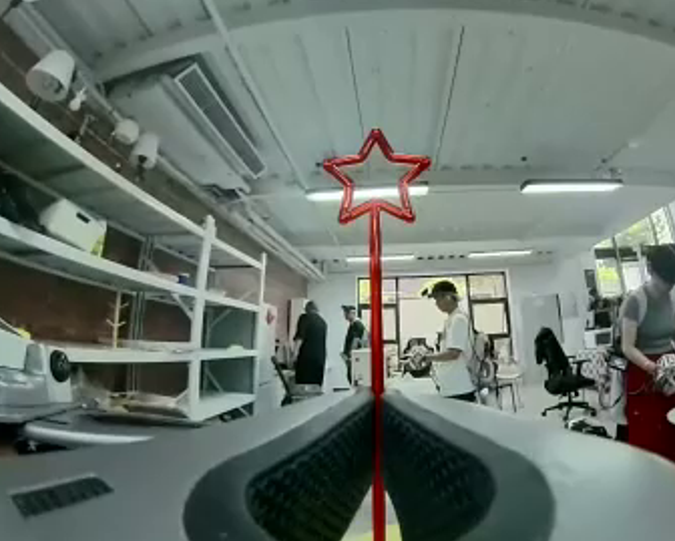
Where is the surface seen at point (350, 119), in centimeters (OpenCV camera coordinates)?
(9.8, -137.9, 257.7)

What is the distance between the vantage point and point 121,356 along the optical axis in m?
1.530

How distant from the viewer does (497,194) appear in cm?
361.0

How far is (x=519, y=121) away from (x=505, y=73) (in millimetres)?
669

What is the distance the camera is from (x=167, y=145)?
2.466 m

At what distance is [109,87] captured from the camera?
1.859 metres

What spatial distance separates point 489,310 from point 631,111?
3.983 m

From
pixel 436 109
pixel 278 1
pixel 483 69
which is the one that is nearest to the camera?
pixel 278 1

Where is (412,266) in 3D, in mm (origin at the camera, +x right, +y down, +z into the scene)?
(1361, -61, 5388)

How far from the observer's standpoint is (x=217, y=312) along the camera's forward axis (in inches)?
129.54

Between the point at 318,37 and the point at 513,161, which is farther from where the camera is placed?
the point at 513,161

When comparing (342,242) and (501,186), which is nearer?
(501,186)

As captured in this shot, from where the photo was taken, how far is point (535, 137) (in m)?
2.515

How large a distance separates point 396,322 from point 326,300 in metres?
1.308

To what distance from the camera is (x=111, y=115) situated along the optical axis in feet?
6.216

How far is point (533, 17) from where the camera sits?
119.8cm

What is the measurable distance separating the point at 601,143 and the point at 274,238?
437.8 centimetres
